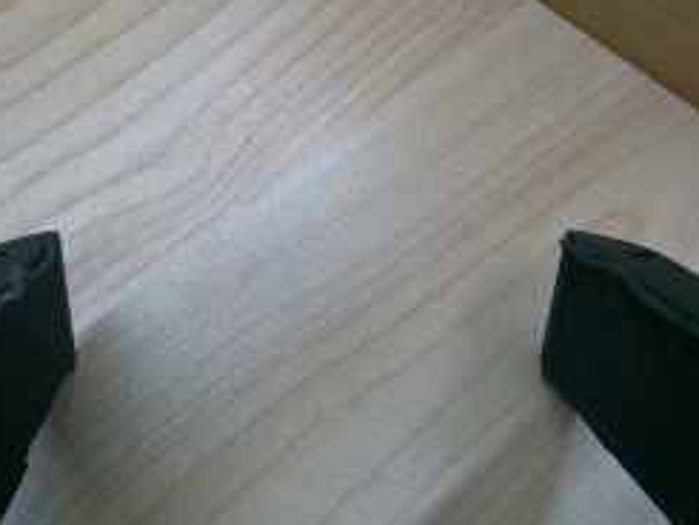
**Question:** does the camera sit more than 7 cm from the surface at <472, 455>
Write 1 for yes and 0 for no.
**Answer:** 1

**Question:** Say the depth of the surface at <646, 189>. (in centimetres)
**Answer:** 12.4 cm or so.

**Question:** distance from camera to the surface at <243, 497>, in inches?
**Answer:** Depth: 3.6 in.

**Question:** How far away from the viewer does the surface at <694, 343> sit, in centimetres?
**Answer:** Somewhere near 7.1 cm.

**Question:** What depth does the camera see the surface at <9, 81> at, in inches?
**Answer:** 4.6 in from the camera.

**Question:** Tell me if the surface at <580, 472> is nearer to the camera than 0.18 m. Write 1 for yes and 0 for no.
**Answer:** 1

